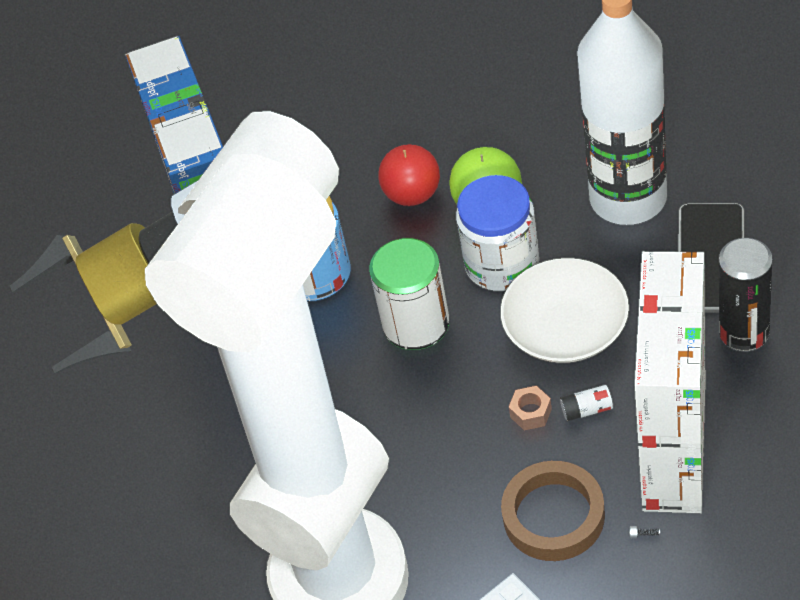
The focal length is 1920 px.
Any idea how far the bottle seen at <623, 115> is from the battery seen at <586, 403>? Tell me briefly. approx 0.30 m
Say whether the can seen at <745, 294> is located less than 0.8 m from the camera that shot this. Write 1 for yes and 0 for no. 0
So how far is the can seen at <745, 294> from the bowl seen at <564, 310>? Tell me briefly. The distance is about 0.22 m.
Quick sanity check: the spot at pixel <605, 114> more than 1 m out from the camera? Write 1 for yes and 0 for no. 1
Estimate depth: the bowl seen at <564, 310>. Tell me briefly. Depth: 2.09 m.
